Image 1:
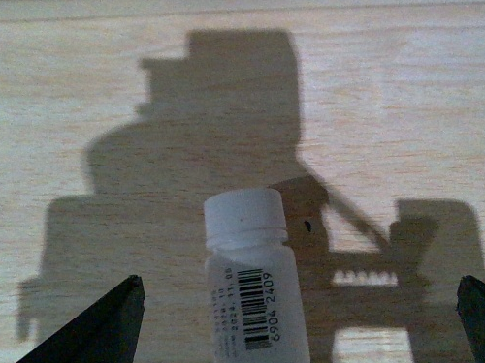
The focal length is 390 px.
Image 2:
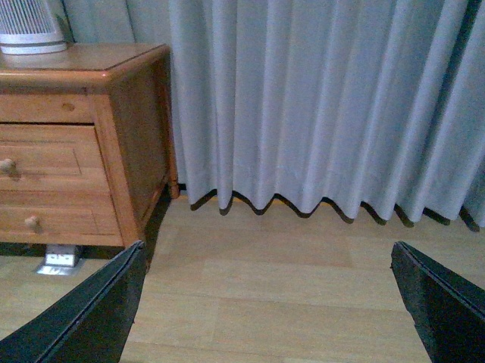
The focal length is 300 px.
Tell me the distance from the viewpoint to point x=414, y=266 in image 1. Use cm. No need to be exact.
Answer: Its depth is about 14 cm.
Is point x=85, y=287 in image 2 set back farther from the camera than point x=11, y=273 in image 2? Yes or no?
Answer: no
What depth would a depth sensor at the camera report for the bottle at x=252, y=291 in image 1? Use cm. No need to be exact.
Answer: Roughly 11 cm.
